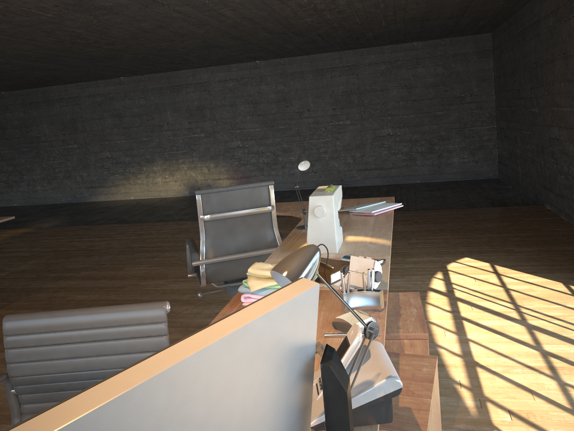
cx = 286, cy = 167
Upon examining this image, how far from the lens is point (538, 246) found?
176 inches

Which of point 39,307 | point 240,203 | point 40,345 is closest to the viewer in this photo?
point 40,345

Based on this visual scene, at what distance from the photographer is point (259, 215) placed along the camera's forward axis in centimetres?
280

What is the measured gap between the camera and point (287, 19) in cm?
588

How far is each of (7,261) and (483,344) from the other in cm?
529

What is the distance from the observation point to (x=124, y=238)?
252 inches

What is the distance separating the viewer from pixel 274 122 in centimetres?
981

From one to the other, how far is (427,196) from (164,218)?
14.0ft

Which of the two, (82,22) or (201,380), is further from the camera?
(82,22)

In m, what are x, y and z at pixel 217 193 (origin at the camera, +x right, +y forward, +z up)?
(-0.38, 2.72, -0.14)

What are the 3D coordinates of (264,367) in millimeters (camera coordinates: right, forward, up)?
(-29, 622, -252)

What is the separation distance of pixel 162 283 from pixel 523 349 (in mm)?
2938

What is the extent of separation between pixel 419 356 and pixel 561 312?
202 cm

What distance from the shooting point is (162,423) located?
496 mm

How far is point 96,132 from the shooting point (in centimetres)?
1072

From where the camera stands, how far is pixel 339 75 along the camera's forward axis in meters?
9.43

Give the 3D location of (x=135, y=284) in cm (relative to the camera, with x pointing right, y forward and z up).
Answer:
(-135, 443, -105)

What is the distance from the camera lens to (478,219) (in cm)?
568

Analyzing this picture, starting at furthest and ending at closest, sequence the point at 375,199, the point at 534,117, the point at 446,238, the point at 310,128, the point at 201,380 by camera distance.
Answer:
the point at 310,128
the point at 534,117
the point at 446,238
the point at 375,199
the point at 201,380

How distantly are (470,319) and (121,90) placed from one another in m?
9.09

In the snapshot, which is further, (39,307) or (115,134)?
(115,134)

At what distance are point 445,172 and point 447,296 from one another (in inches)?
238
